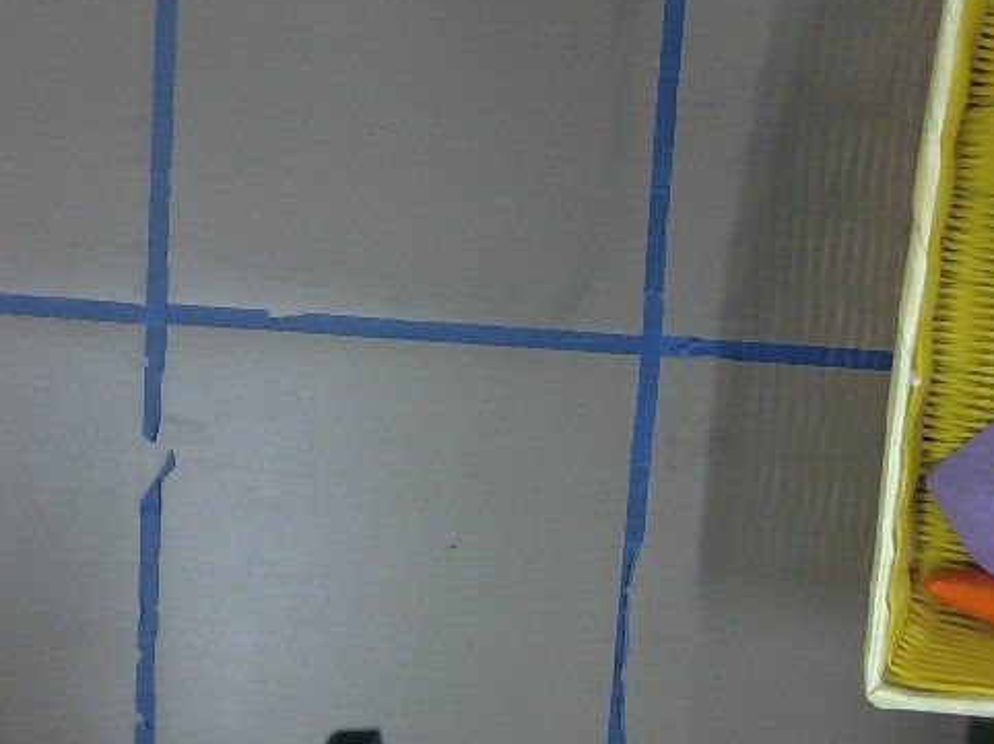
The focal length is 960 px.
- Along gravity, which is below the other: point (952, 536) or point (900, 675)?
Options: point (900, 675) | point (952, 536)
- point (952, 536)
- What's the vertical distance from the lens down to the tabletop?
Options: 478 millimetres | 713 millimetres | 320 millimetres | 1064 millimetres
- 478 millimetres
